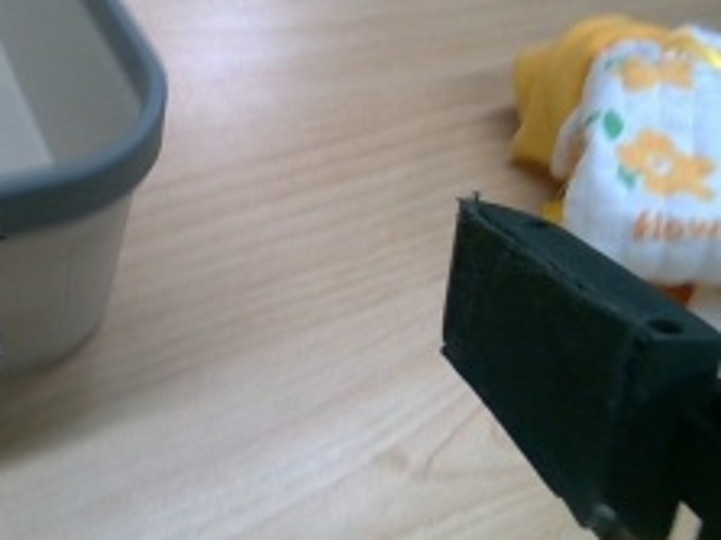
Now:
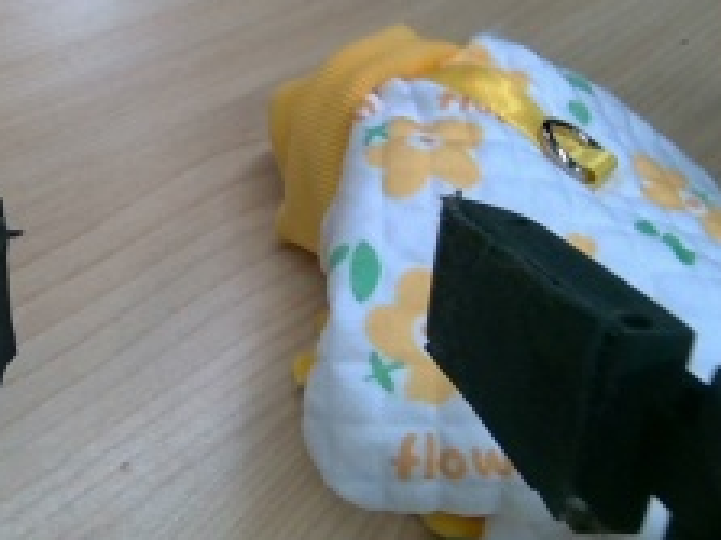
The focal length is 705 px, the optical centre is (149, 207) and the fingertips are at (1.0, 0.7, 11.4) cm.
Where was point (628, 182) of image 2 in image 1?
out of view
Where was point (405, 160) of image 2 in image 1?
[640, 72]
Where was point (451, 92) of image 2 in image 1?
[668, 47]
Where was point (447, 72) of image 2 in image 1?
[664, 39]
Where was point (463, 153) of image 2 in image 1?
[683, 73]
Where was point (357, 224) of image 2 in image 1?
[605, 103]
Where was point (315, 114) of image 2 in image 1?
[557, 62]
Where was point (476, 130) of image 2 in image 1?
[691, 65]
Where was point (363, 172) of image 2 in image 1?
[606, 79]
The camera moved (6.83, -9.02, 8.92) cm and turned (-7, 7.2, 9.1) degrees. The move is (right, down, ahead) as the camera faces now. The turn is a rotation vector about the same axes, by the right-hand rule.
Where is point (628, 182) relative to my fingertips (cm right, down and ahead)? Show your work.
In image 1: out of view, so can't triangulate
Estimated depth: about 17.7 cm
Right of the camera: about 12.2 cm
Down from the camera: about -0.6 cm
Offset = (right, down, depth) - fingertips = (12.2, -0.6, 17.7) - (1.0, 0.7, 11.4) = (11.2, -1.3, 6.3) cm
Would closing now pinch that exact spot? no
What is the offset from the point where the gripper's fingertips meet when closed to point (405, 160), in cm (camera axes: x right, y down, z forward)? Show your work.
In image 1: (640, 72)
Lens distortion: small
Corrected for the turn = (640, 72) rotated by (7, -7.2, -9.1) degrees = (501, -74)
Parallax in y = -74 - 160 = -234 px
Pixels from centre = -74 - 207 = -281 px
Depth = (focal length * move down - pixels from centre * move ahead) / parallax = (705 * (-9.02) - (-281) * 8.92) / (-234) = (-6359.1 - (-2506.52)) / (-234) = -3852.58 / (-234) = 16.5 cm
Right of the camera = (x - centre x) * depth / focal length = (405 - 149) * 16.5 / 705 = 6.0 cm
Down from the camera = (y - centre y) * depth / focal length = (160 - 207) * 16.5 / 705 = -1.1 cm
Offset = (right, down, depth) - fingertips = (6.0, -1.1, 16.5) - (1.0, 0.7, 11.4) = (5.0, -1.8, 5.1) cm
Would closing now pinch that exact spot? no
